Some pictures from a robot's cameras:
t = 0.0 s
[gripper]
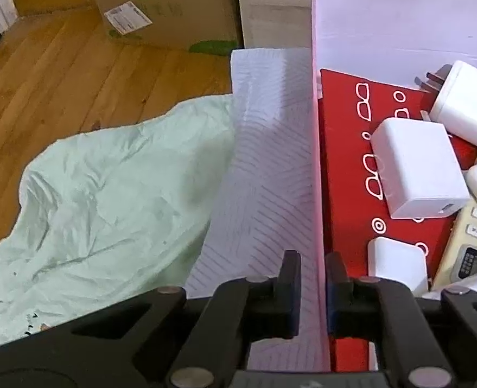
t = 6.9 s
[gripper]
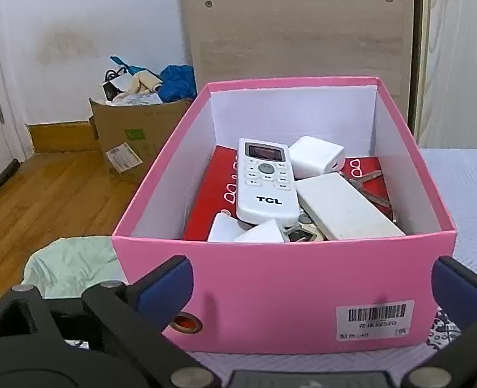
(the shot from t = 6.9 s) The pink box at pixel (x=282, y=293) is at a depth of 23.2 cm.
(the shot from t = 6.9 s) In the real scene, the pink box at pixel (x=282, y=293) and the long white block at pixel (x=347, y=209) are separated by 14.3 cm, point to point.
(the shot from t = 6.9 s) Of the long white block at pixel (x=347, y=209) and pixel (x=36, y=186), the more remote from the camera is pixel (x=36, y=186).
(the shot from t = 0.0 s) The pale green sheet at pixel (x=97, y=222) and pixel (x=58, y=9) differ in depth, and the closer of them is the pale green sheet at pixel (x=97, y=222).
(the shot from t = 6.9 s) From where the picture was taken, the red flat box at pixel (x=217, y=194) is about 41.1 cm away.
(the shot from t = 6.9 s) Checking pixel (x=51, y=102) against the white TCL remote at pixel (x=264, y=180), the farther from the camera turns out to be pixel (x=51, y=102).
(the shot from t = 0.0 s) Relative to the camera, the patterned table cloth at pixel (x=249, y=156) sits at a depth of 28.8 cm.
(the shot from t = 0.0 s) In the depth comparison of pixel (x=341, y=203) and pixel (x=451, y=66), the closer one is pixel (x=341, y=203).
